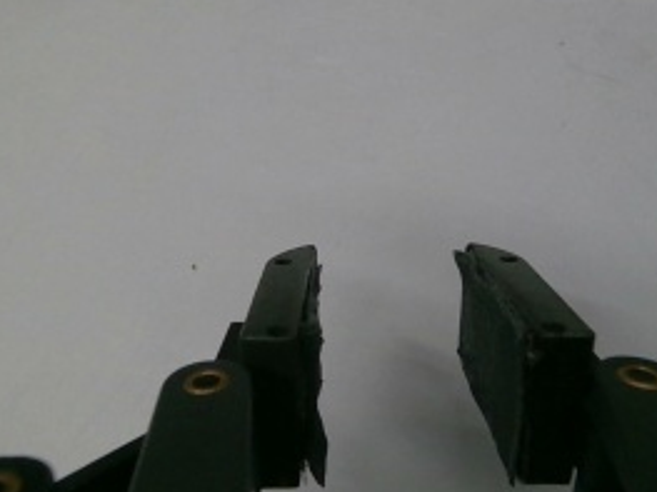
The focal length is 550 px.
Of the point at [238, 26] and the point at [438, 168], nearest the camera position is the point at [438, 168].
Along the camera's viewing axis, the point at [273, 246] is 15.0 cm out.
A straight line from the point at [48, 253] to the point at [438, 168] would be 11.7 cm long.
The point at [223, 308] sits 14.3 cm from the camera.
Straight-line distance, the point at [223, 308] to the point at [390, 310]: 4.4 cm.
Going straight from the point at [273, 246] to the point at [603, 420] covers 10.2 cm.
